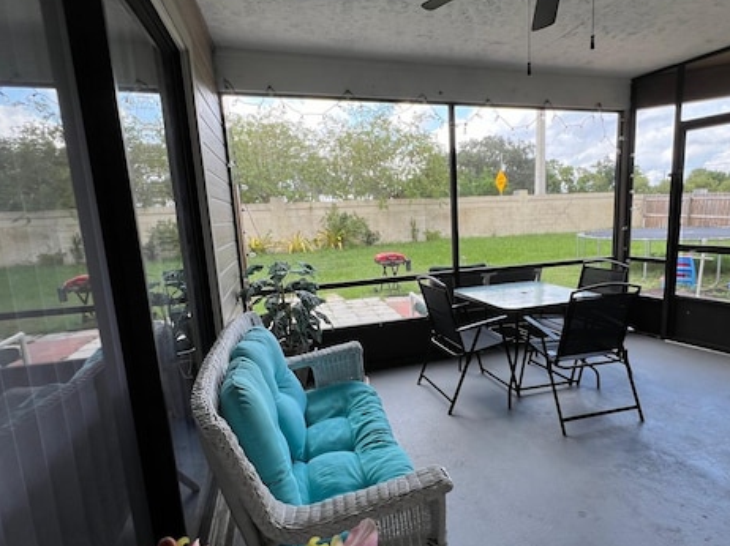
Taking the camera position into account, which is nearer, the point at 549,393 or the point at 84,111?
the point at 84,111

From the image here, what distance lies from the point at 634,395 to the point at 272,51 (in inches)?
143

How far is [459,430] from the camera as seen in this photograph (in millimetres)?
2611

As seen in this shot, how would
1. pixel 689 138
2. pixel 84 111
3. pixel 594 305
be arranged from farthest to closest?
pixel 689 138 > pixel 594 305 > pixel 84 111

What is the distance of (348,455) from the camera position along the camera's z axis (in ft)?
5.61

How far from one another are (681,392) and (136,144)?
3.60 m

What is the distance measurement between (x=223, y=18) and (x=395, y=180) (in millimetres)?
1716

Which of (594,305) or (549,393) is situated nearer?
(594,305)

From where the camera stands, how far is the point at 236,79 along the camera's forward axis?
3.34m

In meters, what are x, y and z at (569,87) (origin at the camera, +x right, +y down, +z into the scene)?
(2.04, -1.82, 3.89)

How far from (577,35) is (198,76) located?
2.68 metres

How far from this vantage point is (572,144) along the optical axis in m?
4.05

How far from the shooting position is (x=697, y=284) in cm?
357

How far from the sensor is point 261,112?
3461 mm

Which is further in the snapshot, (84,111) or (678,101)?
(678,101)

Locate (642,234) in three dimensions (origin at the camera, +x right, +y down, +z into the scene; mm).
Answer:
(2910, -401, 4005)

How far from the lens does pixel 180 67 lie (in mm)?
2358

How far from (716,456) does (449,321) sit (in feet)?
5.51

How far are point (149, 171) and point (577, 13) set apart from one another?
2763 mm

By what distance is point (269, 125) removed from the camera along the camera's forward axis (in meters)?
3.49

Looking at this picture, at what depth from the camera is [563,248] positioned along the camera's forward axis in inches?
165

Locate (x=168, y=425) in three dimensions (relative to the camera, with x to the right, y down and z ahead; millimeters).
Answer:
(-612, 489, 1405)

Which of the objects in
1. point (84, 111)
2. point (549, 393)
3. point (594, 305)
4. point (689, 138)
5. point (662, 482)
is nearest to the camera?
point (84, 111)
